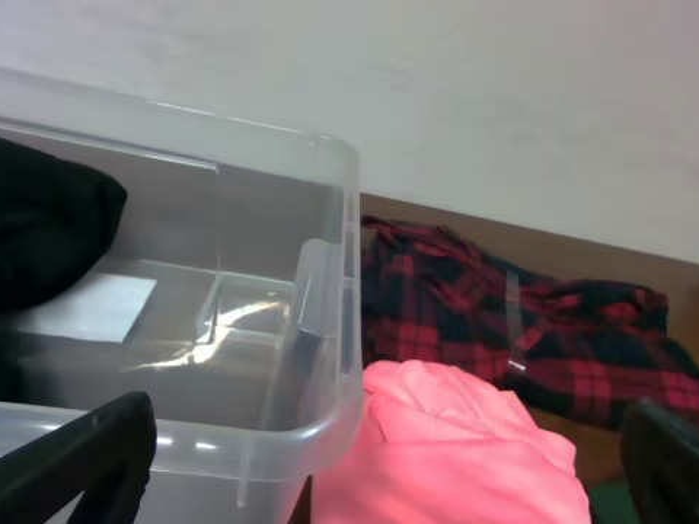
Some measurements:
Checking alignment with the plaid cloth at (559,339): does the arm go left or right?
Right.

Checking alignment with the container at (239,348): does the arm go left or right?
Left.

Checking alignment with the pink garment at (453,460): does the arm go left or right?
Right.

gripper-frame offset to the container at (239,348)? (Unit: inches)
4.1 inches to the left, 4.8 inches down, 8.0 inches forward.

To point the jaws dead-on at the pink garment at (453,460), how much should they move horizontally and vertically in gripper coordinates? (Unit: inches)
1.4 inches to the right, 5.0 inches down.

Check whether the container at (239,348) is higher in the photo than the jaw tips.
Yep.

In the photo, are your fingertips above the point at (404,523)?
Yep.

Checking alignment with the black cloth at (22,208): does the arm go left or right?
Left.

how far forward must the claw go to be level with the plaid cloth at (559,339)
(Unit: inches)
9.3 inches.

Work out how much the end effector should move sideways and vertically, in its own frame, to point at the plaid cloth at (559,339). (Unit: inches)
5.2 inches to the right, 5.4 inches down.

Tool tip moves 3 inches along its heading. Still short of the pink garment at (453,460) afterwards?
Yep.

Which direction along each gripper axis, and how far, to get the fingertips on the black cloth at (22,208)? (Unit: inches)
9.0 inches to the left, 0.8 inches down, 8.1 inches forward.

